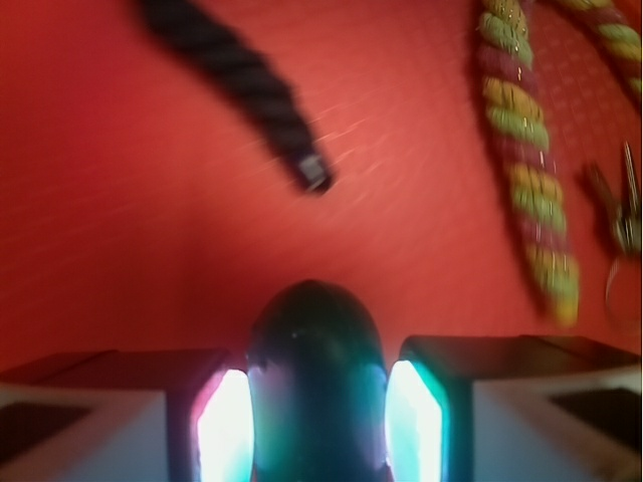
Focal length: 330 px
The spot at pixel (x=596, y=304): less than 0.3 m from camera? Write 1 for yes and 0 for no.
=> 1
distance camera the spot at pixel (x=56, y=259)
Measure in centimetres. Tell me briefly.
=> Along the camera's viewing axis, the spot at pixel (x=56, y=259) is 10 cm out.
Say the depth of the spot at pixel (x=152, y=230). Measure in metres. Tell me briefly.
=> The z-distance from the camera to the spot at pixel (x=152, y=230) is 0.11 m.
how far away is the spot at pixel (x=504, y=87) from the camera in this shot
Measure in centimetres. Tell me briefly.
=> The spot at pixel (x=504, y=87) sits 11 cm from the camera.
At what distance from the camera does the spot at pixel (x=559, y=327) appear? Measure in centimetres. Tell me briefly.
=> The spot at pixel (x=559, y=327) has a depth from the camera of 14 cm.
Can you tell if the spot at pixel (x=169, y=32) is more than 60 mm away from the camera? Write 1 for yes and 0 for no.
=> 1
